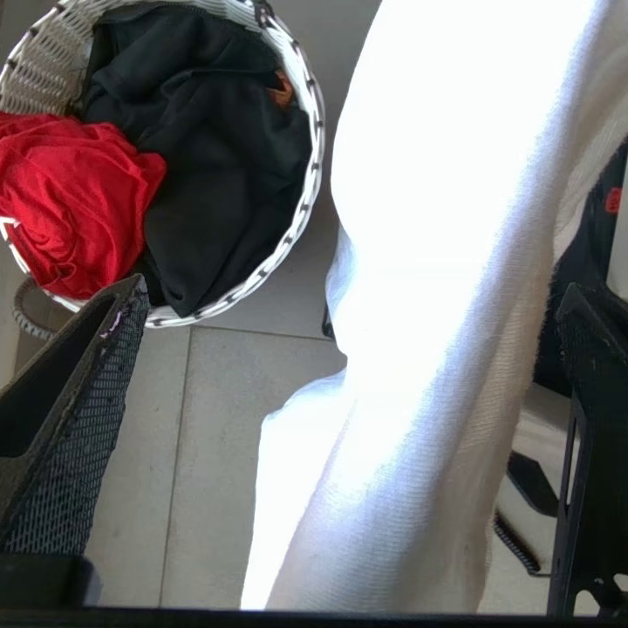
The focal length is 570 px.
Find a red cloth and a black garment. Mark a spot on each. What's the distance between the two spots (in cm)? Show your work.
Red cloth: pixel (50, 191), depth: about 57.7 cm
Black garment: pixel (217, 157), depth: about 63.1 cm
Gap across the image: about 17.0 cm
Depth gap = 63.1 - 57.7 = 5.4 cm
Total distance = sqrt(gap across the image^2 + depth gap^2) = sqrt(17.0^2 + 5.4^2) = 17.8 cm
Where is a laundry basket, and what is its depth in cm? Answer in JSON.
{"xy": [304, 175], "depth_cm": 62.4}
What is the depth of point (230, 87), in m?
0.63
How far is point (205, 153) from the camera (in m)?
0.63
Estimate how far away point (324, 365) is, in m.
0.95
